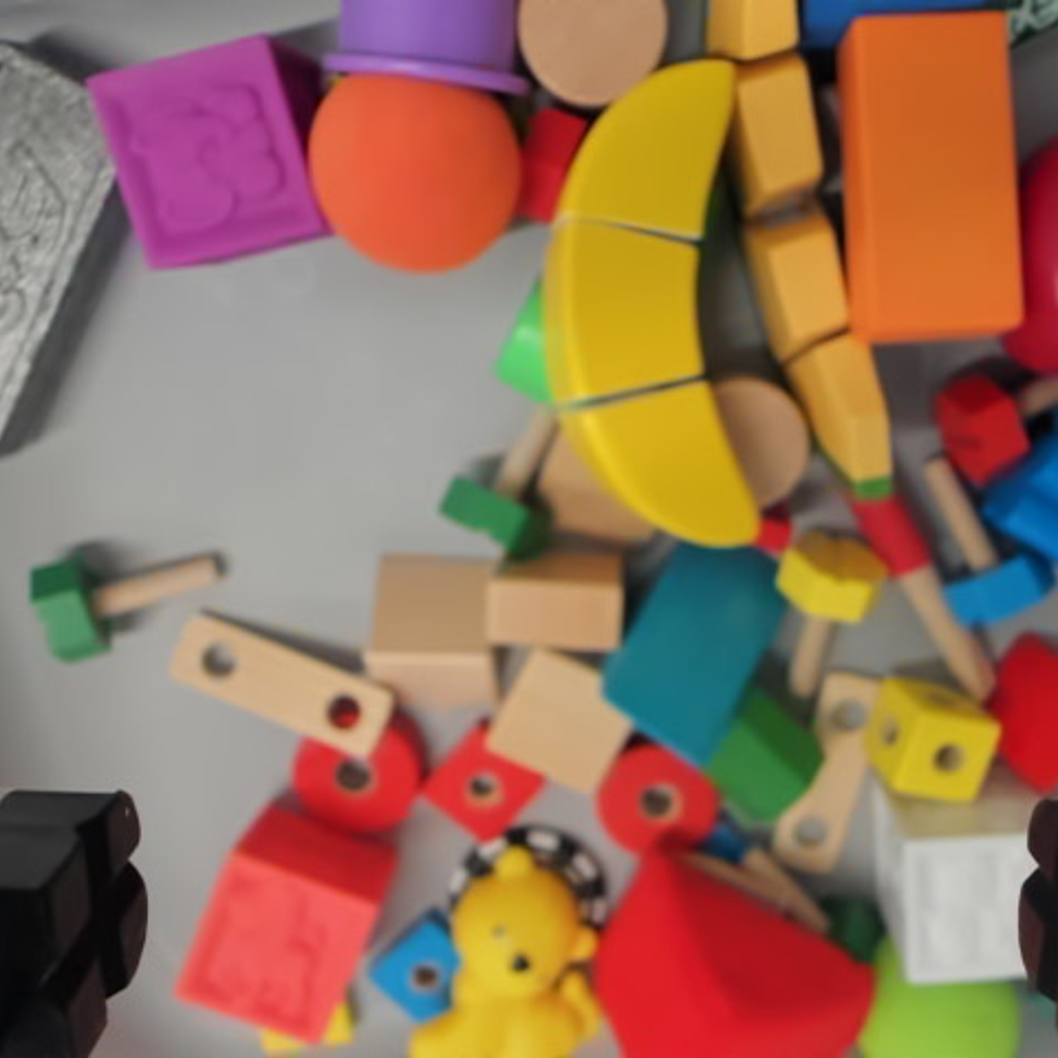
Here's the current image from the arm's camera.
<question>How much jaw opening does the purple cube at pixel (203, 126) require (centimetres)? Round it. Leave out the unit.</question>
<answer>6</answer>
